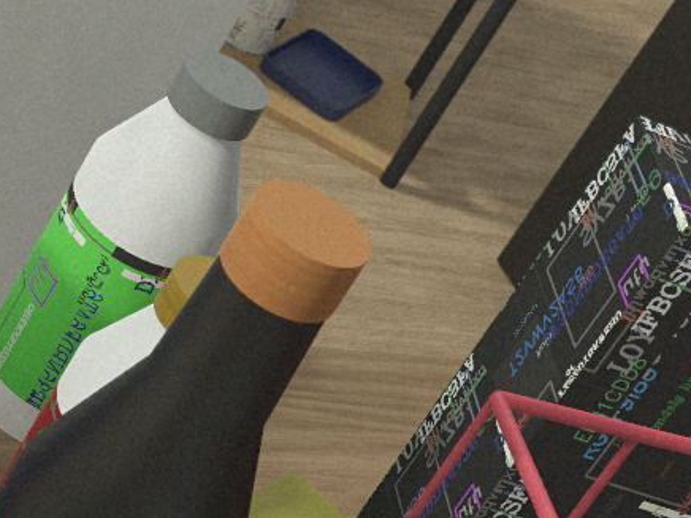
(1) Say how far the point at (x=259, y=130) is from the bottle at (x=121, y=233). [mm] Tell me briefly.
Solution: approx 1981 mm
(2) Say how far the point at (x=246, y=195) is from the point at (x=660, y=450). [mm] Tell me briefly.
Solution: approx 1886 mm
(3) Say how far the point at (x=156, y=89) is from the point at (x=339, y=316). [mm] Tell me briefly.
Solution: approx 1238 mm
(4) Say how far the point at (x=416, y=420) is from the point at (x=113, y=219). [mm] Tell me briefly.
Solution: approx 218 mm
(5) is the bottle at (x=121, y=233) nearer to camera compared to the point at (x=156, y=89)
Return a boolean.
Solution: True
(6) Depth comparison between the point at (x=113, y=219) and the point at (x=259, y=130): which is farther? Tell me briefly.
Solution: The more distant is the point at (x=259, y=130).
